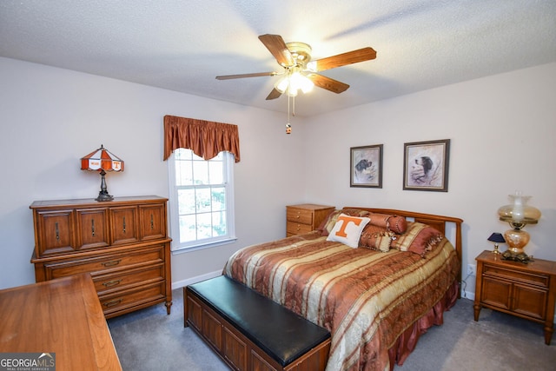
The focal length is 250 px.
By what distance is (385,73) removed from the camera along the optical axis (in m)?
2.67

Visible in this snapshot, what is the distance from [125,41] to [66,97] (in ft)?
3.70

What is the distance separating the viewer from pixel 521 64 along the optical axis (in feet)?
8.19

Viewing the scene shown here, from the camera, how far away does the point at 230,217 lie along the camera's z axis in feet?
12.7

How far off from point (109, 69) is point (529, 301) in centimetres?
456

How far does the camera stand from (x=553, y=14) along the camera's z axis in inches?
66.9

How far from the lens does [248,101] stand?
3.67m

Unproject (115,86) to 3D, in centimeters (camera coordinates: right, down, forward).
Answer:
(-181, -111, 284)

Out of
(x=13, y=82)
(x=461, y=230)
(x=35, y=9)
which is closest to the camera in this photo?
(x=35, y=9)

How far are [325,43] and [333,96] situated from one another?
1389 mm

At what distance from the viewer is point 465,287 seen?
307cm

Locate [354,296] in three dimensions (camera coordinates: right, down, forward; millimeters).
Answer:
(544, 787, 1802)

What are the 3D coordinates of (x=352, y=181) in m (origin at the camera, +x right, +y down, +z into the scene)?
(1.19, -0.07, 4.08)

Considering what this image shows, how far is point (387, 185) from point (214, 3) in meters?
3.09

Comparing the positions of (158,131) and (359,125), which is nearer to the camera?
(158,131)

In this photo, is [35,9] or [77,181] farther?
[77,181]

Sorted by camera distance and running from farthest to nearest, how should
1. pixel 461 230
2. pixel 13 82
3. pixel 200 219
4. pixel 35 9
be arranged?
1. pixel 200 219
2. pixel 461 230
3. pixel 13 82
4. pixel 35 9

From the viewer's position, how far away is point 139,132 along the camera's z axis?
303 centimetres

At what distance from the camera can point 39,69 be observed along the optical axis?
2447 mm

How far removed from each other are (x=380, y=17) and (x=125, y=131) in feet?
9.14

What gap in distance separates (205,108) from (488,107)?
11.2 ft

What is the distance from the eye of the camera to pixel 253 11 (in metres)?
1.66

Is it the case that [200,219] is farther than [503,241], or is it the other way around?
[200,219]
